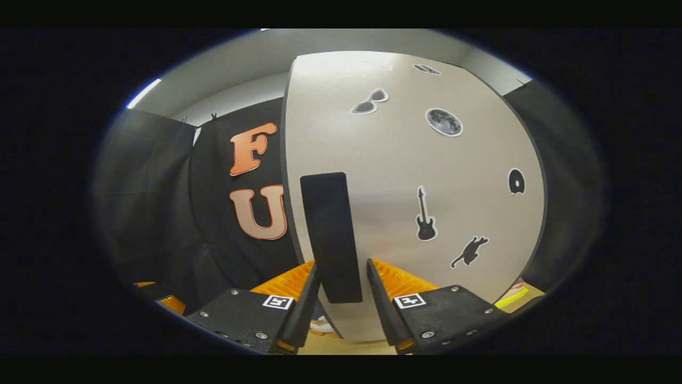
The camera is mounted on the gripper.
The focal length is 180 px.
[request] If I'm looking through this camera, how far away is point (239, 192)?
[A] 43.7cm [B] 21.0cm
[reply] [A] 43.7cm
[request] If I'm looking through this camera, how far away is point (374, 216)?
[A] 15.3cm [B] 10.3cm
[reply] [A] 15.3cm
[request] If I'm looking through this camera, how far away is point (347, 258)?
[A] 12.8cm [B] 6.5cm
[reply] [A] 12.8cm
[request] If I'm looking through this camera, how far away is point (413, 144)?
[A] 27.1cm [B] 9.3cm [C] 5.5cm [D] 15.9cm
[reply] [D] 15.9cm
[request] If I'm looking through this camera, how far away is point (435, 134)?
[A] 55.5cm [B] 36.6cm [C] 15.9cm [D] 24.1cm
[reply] [C] 15.9cm
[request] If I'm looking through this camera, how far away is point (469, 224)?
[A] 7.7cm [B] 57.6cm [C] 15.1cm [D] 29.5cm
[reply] [C] 15.1cm
